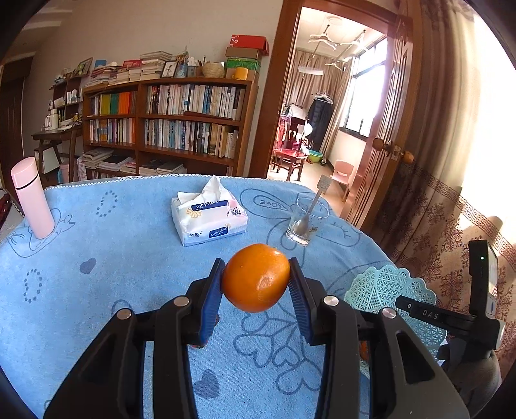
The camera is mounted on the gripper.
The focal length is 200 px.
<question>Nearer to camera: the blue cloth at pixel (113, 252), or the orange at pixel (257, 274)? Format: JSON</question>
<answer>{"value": "orange"}</answer>
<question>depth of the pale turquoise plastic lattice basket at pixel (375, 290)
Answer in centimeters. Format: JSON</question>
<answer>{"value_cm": 27.8}</answer>
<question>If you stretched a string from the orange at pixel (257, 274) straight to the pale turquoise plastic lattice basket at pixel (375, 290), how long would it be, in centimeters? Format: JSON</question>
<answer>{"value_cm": 28.8}</answer>
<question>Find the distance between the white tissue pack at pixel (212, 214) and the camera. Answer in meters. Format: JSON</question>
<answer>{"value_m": 0.335}</answer>
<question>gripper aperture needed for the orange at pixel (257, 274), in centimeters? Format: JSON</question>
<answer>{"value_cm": 3.6}</answer>
